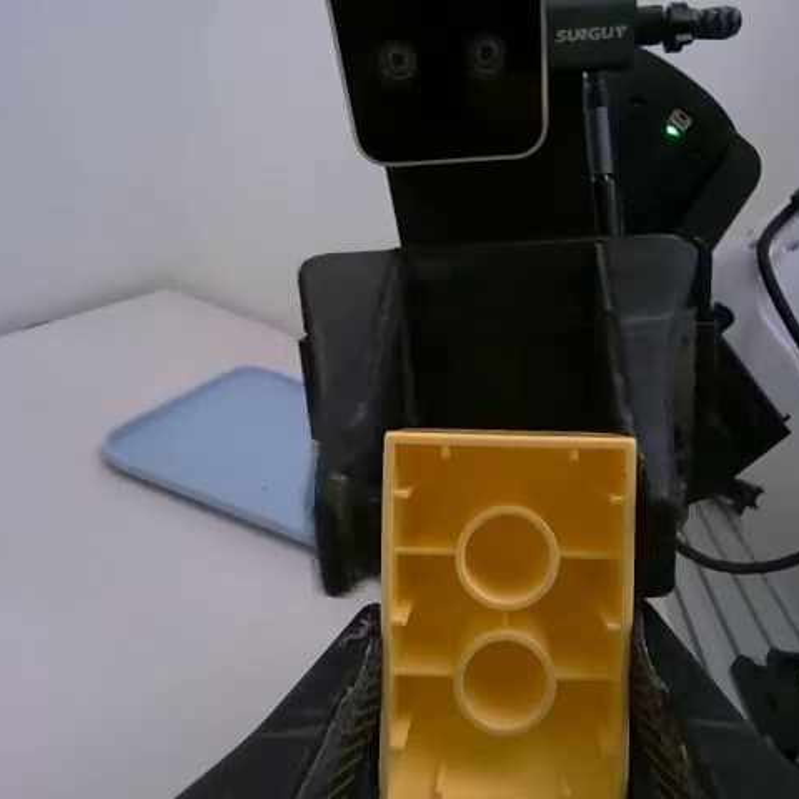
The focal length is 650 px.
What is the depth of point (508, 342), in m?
0.152
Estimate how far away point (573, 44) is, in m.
0.140
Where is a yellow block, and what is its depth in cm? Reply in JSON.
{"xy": [505, 525], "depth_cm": 8.4}
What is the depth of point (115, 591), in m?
0.380
